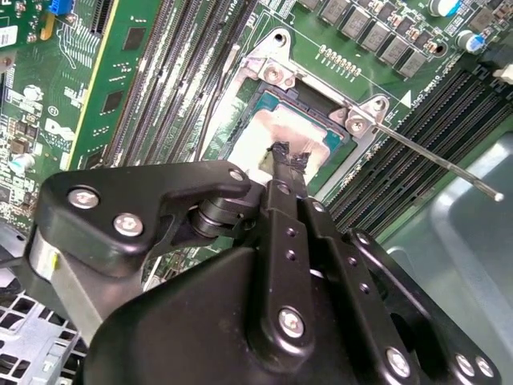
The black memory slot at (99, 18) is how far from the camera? approximately 12.7 cm
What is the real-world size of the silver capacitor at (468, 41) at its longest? approximately 1.1 cm
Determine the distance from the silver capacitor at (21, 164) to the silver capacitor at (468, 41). approximately 22.5 cm
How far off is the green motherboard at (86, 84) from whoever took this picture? approximately 15.4 cm
